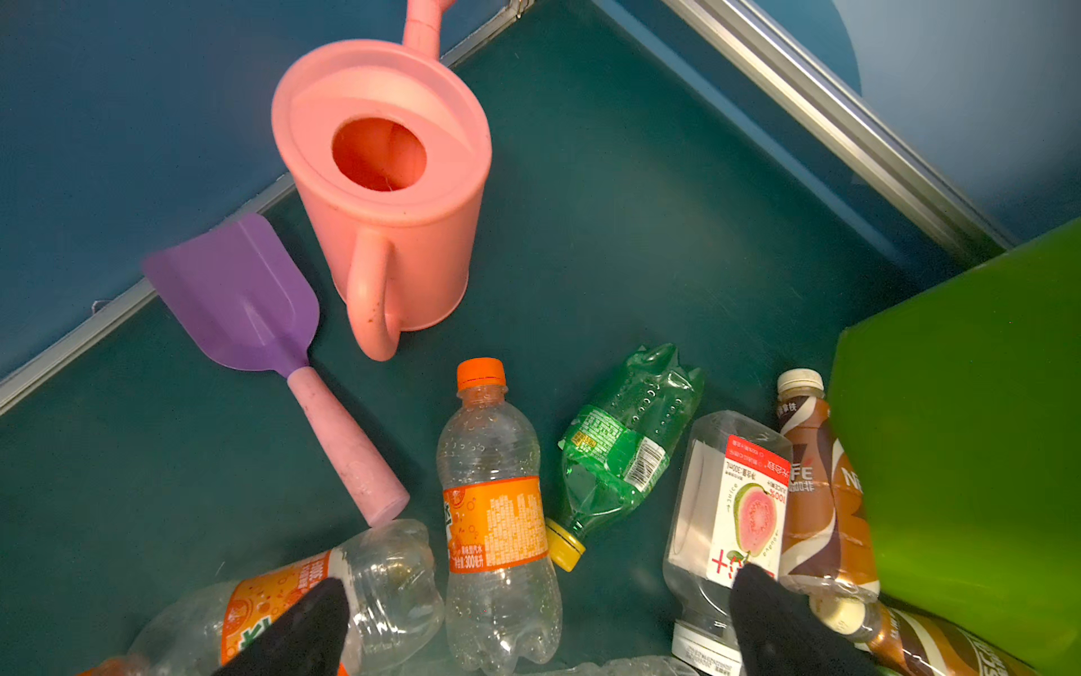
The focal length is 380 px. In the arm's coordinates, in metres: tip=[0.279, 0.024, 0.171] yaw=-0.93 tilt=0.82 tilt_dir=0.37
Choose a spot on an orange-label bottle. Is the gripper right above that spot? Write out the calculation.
Orange-label bottle: at (497, 515)
Going straight down, the gripper lands at: (470, 552)
Offset right in the image ≈ 0.013 m
Offset up in the image ≈ 0.017 m
Image right, in the arm's axes = (cos(yaw), sin(yaw)) = (cos(-0.93), sin(-0.93)) = (0.598, -0.802)
Image up, in the arm's axes = (-sin(yaw), cos(yaw)) = (0.802, 0.598)
Move = offset right · image right + offset up · image up = 0.013 · (0.598, -0.802) + 0.017 · (0.802, 0.598) = (0.021, 0.000) m
Target = tip + move = (0.279, 0.024) + (0.021, 0.000) = (0.300, 0.024) m
Length of the move = √(0.021² + 0.000²) = 0.021 m
Lined up (within 0.02 m)? 0.021 ≥ 0.02, so no
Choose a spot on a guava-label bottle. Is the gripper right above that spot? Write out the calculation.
Guava-label bottle: at (731, 515)
Going straight down, the gripper lands at: (470, 552)
Offset right in the image ≈ 0.169 m
Offset up in the image ≈ 0.014 m
Image right, in the arm's axes = (cos(yaw), sin(yaw)) = (cos(-0.93), sin(-0.93)) = (0.598, -0.802)
Image up, in the arm's axes = (-sin(yaw), cos(yaw)) = (0.802, 0.598)
Move = offset right · image right + offset up · image up = 0.169 · (0.598, -0.802) + 0.014 · (0.802, 0.598) = (0.112, -0.127) m
Target = tip + move = (0.279, 0.024) + (0.112, -0.127) = (0.391, -0.103) m
Length of the move = √(0.112² + (-0.127)²) = 0.169 m
Lined up (within 0.02 m)? 0.169 ≥ 0.02, so no
